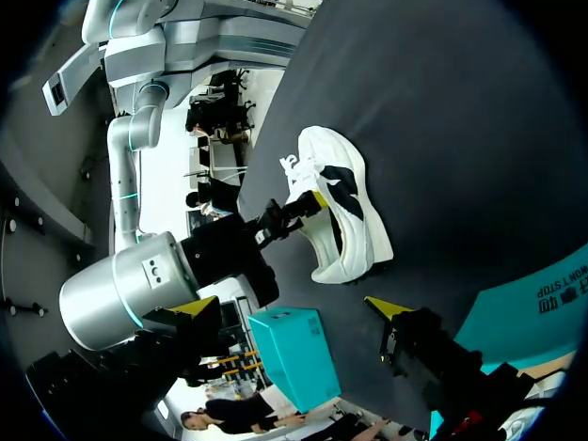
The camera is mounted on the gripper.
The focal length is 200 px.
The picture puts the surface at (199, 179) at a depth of 329 cm.
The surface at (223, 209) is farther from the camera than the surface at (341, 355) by 167 cm.
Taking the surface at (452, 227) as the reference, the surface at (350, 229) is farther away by 7 cm.
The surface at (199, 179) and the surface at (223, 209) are 166 cm apart.
